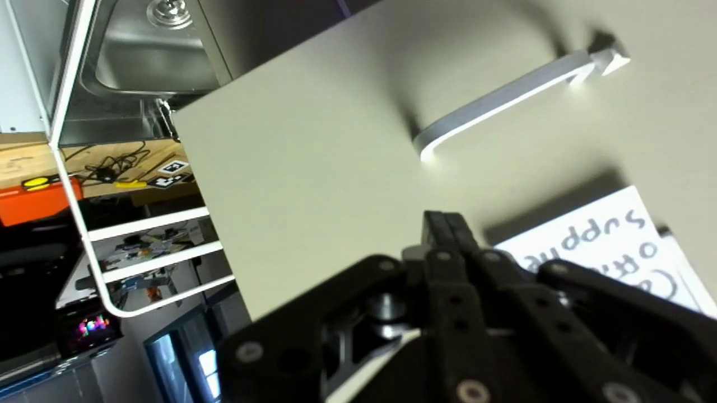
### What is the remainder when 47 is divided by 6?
The remainder is 5, because 6 multiplied by 7 is 42 and 47 minus 42 is 5.

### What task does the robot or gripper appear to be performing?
The gripper appears to be approaching a pale cabinet or drawer front, possibly to open it by its handle.

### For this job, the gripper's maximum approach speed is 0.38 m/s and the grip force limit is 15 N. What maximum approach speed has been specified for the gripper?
The specified maximum approach speed is 0.38 m/s.

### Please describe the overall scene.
A black gripper is positioned in front of a pale, flat panel that bears a grey handle and a white label with handwritten text. To the left are a metal sink, a white metal frame and a wooden surface holding cables and tools. The view is strongly rotated, and a window and a screen with colourful lights appear in the background.

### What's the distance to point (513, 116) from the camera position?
It's 21.7 cm away.

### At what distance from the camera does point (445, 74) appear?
Estimated at 21.9 cm.

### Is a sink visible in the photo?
Yes, a metal sink.

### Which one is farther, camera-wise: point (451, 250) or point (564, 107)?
I think point (564, 107).

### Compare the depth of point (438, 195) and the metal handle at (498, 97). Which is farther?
Point (438, 195) is deeper.

